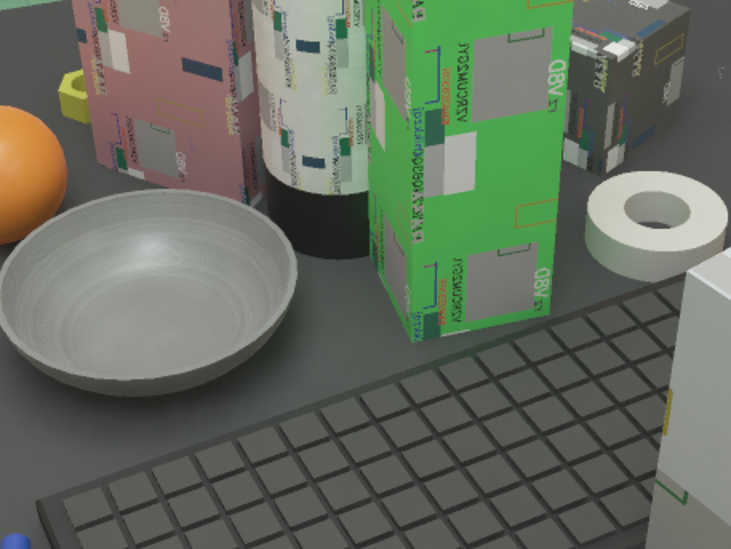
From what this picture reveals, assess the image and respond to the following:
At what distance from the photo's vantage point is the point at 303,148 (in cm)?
67.6

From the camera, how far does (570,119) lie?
760 millimetres

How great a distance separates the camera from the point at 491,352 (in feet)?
2.076

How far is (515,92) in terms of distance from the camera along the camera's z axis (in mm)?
594

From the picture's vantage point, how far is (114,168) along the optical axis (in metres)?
0.778

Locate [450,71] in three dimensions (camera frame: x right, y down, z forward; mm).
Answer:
(34, -82, 578)

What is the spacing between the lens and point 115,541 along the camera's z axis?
1.807ft

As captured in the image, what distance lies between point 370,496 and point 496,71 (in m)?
0.179

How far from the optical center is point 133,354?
25.78 inches

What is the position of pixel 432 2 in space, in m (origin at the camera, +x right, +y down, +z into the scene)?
(0.026, -0.106, 0.556)

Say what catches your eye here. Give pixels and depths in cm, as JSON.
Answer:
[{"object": "box", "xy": [165, 12], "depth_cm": 69.2}, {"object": "bowl", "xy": [146, 292], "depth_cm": 69.0}, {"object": "keyboard", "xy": [391, 495], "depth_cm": 56.8}]

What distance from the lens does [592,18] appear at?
2.467 ft

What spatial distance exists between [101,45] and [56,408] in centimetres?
20.2
